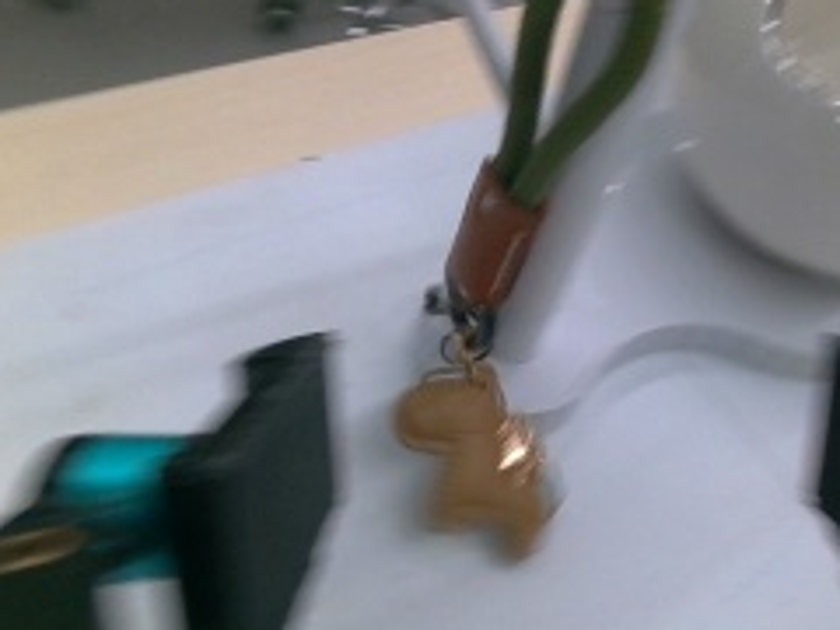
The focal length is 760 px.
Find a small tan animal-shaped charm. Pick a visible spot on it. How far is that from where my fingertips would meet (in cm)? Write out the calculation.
Where the fingertips would meet: at (569, 400), depth: about 11.4 cm
Small tan animal-shaped charm: at (456, 425), depth: about 21.3 cm
Forward = object depth - fingertip depth = 21.3 - 11.4 = 9.9 cm
Right of the fingertips: about -2.3 cm
Down from the fingertips: about 1.3 cm
Distance = sqrt(forward^2 + right^2 + down^2) = sqrt(9.9^2 + (-2.3)^2 + 1.3^2) = 10.2 cm
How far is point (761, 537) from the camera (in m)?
0.234
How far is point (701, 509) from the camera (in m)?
0.235
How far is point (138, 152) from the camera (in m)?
0.285
